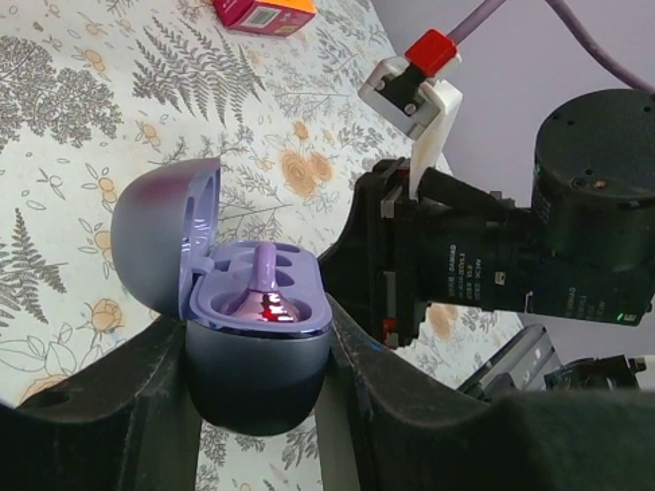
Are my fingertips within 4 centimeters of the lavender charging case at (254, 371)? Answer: no
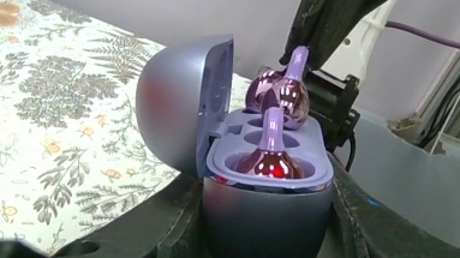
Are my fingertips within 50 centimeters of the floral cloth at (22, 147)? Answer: yes
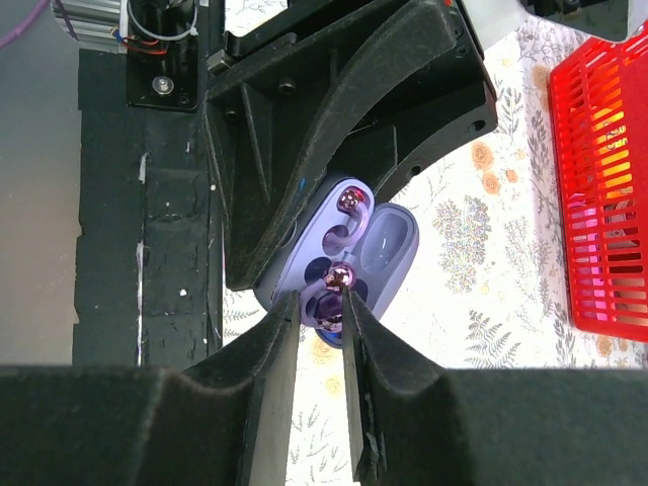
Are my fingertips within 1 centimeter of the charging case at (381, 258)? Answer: no
